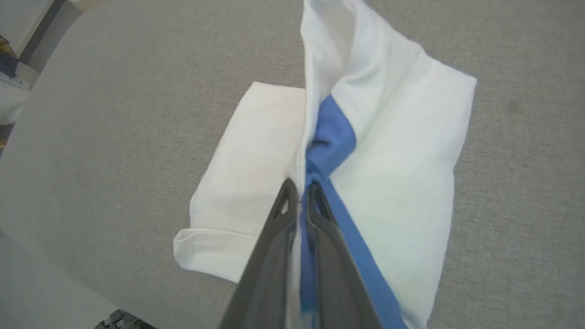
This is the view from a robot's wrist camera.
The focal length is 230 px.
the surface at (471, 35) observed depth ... 200 millimetres
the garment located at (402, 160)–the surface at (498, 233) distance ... 90 millimetres
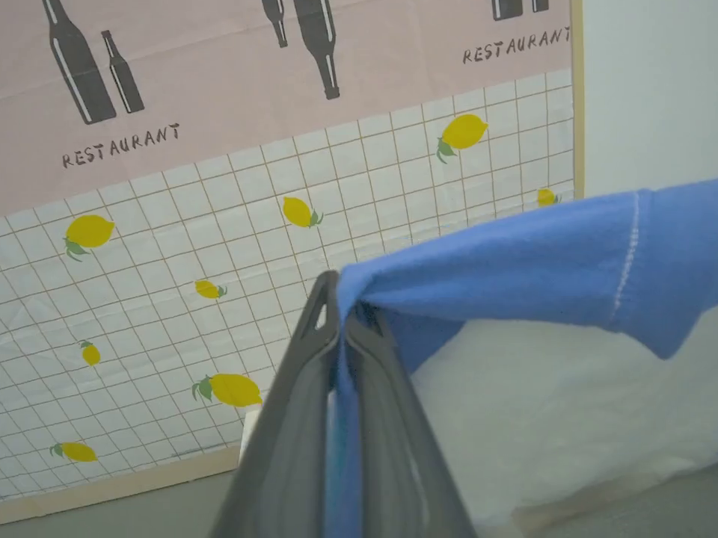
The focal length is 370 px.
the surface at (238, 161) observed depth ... 525 millimetres
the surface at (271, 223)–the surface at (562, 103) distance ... 492 millimetres
